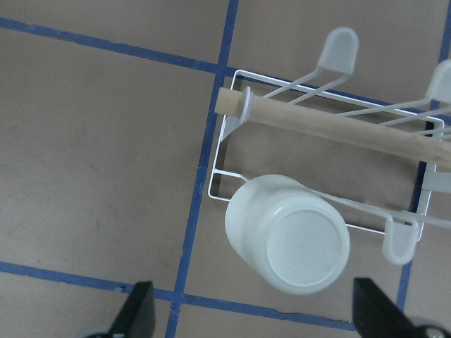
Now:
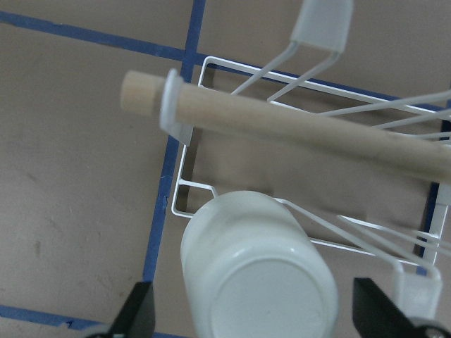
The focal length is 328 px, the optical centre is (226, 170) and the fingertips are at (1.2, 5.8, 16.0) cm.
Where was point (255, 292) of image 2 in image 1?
[295, 232]
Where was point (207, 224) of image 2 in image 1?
[253, 194]
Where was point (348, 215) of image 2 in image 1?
[350, 198]
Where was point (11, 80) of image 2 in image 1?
[76, 88]
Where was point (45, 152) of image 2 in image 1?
[103, 147]
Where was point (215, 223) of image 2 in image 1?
[261, 192]
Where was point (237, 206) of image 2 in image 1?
[274, 182]
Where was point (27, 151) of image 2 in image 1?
[89, 145]
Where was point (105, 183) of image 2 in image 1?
[152, 172]
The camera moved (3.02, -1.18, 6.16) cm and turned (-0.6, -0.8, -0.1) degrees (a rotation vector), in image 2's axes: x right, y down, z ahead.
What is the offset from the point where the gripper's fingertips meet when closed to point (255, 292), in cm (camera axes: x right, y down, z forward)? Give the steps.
Same point in image 1: (295, 232)
Lens distortion: small
Corrected for the turn = (295, 232) rotated by (0.6, 0.8, 0.1) degrees = (300, 229)
Parallax in y = 229 - 292 = -63 px
Pixels from centre = 229 - 170 = 59 px
Depth = (focal length × move down - pixels from centre × move ahead) / parallax = (328 × (-1.18) - 59 × 6.16) / (-63) = (-387.04 - 363.44) / (-63) = -750.48 / (-63) = 11.9 cm
Right of the camera = (x - centre x) × depth / focal length = (255 - 226) × 11.9 / 328 = 1.1 cm
Down from the camera = (y - centre y) × depth / focal length = (292 - 170) × 11.9 / 328 = 4.4 cm
From the fingertips = (right, down, depth) - fingertips = (1.1, 4.4, 11.9) - (1.2, 5.8, 16.0) = (-0.1, -1.4, -4.1) cm
Between the fingers? maybe
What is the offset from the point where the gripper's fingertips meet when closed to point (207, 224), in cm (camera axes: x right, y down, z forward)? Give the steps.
Same point in image 1: (253, 194)
Lens distortion: small
Corrected for the turn = (253, 194) rotated by (0.6, 0.8, 0.1) degrees = (258, 191)
Parallax in x = 258 - 207 = 51 px
Pixels from centre = 258 - 226 = 32 px
Depth = (focal length × move right - pixels from centre × move ahead) / parallax = (328 × 3.02 - 32 × 6.16) / 51 = (990.56 - 197.12) / 51 = 793.44 / 51 = 15.6 cm
Right of the camera = (x - centre x) × depth / focal length = (207 - 226) × 15.6 / 328 = -0.9 cm
Down from the camera = (y - centre y) × depth / focal length = (224 - 170) × 15.6 / 328 = 2.6 cm
From the fingertips = (right, down, depth) - fingertips = (-0.9, 2.6, 15.6) - (1.2, 5.8, 16.0) = (-2.1, -3.2, -0.4) cm
Between the fingers? no
